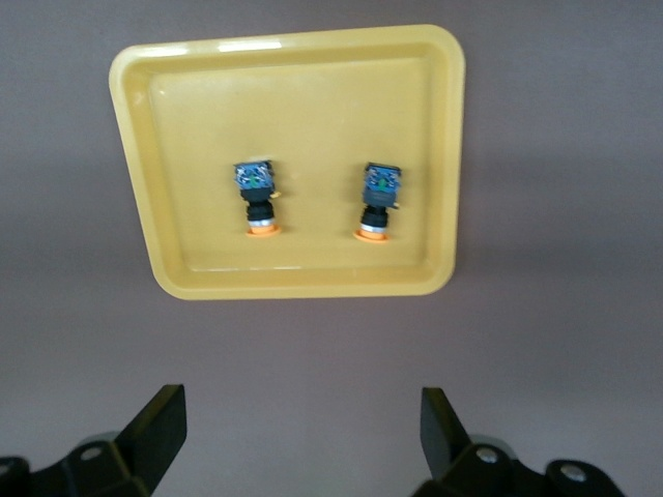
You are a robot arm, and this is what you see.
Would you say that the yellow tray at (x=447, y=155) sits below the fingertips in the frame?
no
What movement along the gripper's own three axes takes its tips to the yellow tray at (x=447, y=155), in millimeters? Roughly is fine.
124 to the right, then 125 up, then 245 forward
